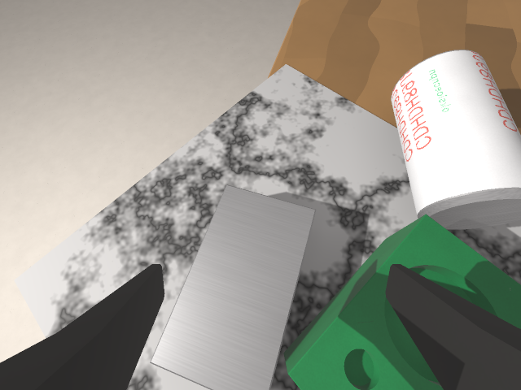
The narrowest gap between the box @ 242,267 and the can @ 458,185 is 0.07 metres.
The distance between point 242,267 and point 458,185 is 0.14 metres.
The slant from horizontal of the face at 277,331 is 0 deg.
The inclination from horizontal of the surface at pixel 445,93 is 32 deg.
